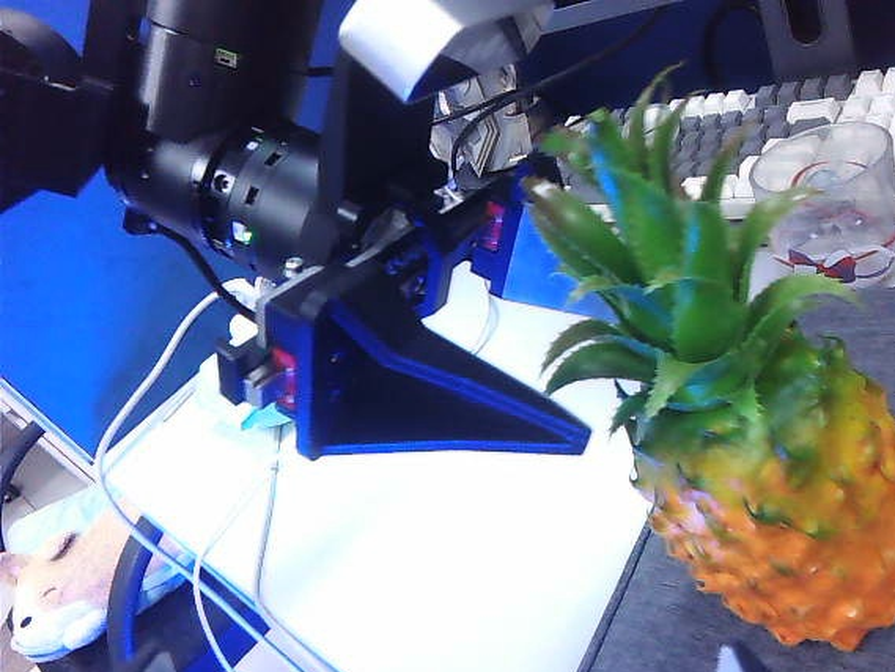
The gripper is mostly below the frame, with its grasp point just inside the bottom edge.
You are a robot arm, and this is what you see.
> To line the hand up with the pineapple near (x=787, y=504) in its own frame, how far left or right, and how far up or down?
Right by 9.1 cm and down by 6.8 cm.
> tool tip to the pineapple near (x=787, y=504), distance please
15.7 cm.
